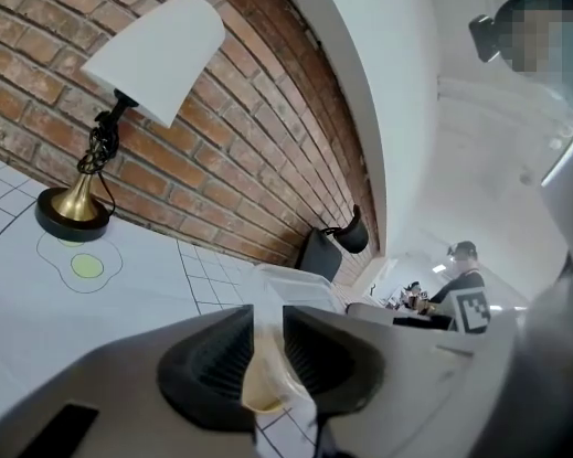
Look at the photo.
foreground pick, point x=326, y=181 vs point x=358, y=98:
Point x=358, y=98.
camera distance point x=265, y=252 minus point x=139, y=238:
409 millimeters.
closest between point x=188, y=216 and point x=129, y=296:
Point x=129, y=296.
lens-to-point x=415, y=262 distance:
5181 millimeters.
